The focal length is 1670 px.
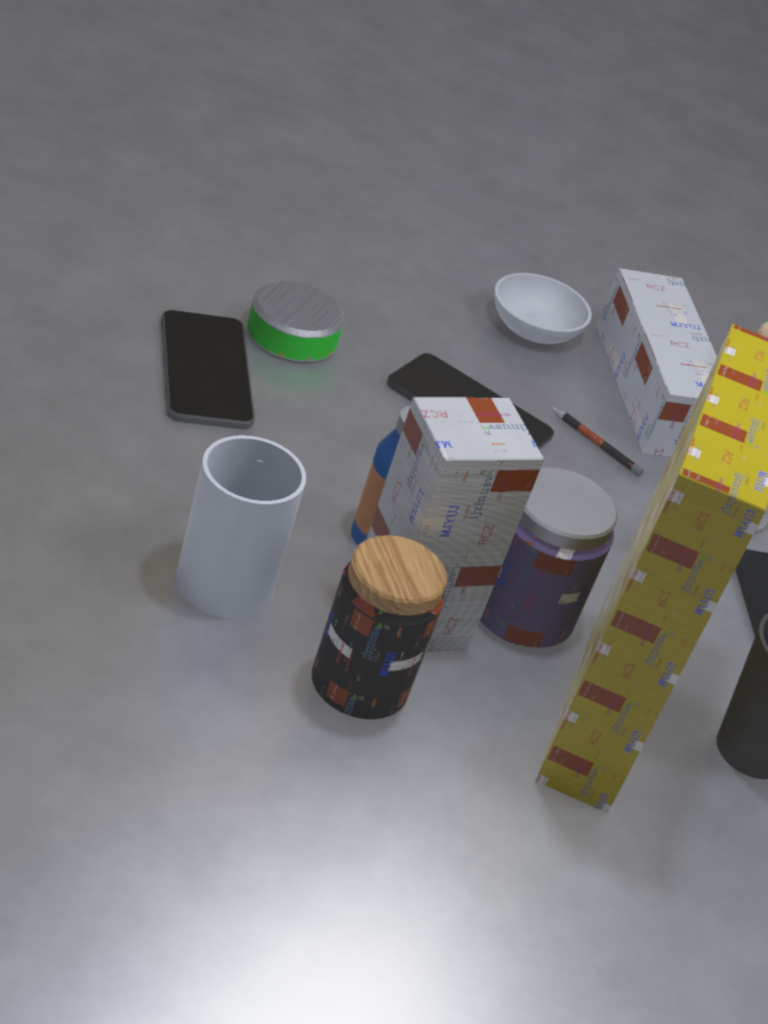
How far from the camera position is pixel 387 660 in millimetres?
1145

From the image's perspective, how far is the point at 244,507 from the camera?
3.823ft

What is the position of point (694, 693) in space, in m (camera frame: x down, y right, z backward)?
(0.141, 0.241, -1.300)

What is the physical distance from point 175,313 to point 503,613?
0.440m

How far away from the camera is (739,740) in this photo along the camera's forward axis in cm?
123.2

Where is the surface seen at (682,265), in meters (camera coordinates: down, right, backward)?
(-0.269, 0.326, -1.824)

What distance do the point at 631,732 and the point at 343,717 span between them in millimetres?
204

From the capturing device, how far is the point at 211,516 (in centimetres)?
118.1

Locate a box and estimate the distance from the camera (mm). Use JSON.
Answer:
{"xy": [460, 498], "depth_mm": 1155}

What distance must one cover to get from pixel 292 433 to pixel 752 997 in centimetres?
59.8

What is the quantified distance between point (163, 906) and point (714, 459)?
436 mm

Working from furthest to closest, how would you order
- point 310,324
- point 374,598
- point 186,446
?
point 310,324 → point 186,446 → point 374,598

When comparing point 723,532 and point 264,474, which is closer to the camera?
point 723,532

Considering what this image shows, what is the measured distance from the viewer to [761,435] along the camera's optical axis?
106.2cm

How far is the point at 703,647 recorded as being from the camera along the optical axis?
1.345 meters

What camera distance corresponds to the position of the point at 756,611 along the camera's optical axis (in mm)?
1384

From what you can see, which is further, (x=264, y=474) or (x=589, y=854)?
(x=264, y=474)

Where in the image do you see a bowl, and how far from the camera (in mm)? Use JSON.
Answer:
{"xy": [541, 308], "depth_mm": 1667}

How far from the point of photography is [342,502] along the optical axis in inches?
53.89
